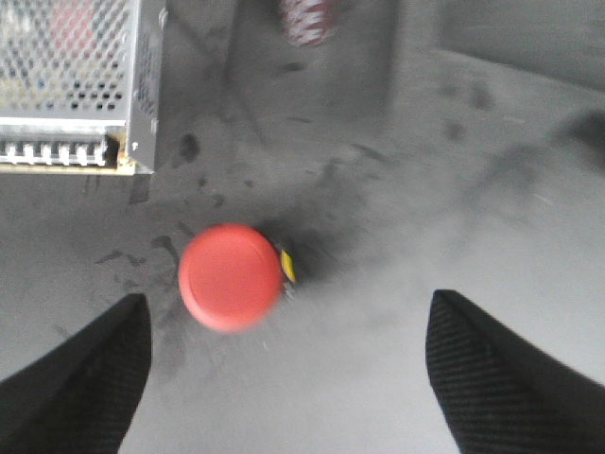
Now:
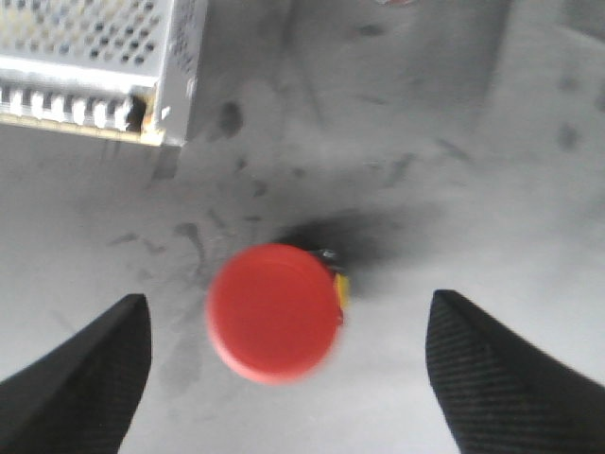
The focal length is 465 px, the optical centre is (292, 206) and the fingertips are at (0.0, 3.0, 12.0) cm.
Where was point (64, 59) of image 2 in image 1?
[50, 113]
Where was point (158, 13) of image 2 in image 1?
[122, 70]
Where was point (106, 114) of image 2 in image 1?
[87, 154]
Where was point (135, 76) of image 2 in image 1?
[108, 120]
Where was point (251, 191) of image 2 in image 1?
[212, 203]
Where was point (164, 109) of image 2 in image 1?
[134, 143]
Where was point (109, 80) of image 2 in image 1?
[87, 126]
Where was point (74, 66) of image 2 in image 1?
[58, 118]
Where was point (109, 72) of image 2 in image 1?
[87, 119]
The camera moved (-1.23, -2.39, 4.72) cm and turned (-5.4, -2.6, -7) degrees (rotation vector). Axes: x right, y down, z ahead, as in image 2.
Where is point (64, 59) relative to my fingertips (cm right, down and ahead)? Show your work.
In image 1: (50, 113)
Lens distortion: small
Without the rotation = (50, 113) rotated by (5.4, 2.6, 7) degrees = (86, 41)
Shift in x = 86 - 64 = 22 px
Pixels from centre = 86 - 292 = -206 px
Depth = (focal length * move right - pixels from centre * move ahead) / shift = (465 * (-1.23) - (-206) * 4.72) / 22 = (-571.95 - (-972.32)) / 22 = 400.37 / 22 = 18.2 cm
Right of the camera = (x - centre x) * depth / focal length = (64 - 292) * 18.2 / 465 = -8.9 cm
Down from the camera = (y - centre y) * depth / focal length = (59 - 206) * 18.2 / 465 = -5.8 cm
Offset = (right, down, depth) - fingertips = (-8.9, -5.8, 18.2) - (0.0, 3.0, 12.0) = (-8.9, -8.8, 6.2) cm
Would closing now pinch that exact spot? no
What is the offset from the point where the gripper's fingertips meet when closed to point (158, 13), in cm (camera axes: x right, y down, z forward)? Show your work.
In image 1: (122, 70)
Lens distortion: small
Without the rotation = (122, 70) rotated by (5.4, 2.6, 7) degrees = (161, 4)
Shift in y = 4 - 13 = -9 px, too small to triangulate
Estimated depth ≈ 18.0 cm
Right of the camera = (x - centre x) * depth / focal length = (158 - 292) * 18.0 / 465 = -5.2 cm
Down from the camera = (y - centre y) * depth / focal length = (13 - 206) * 18.0 / 465 = -7.5 cm
Offset = (right, down, depth) - fingertips = (-5.2, -7.5, 18.0) - (0.0, 3.0, 12.0) = (-5.2, -10.5, 6.0) cm
Would closing now pinch that exact spot? no
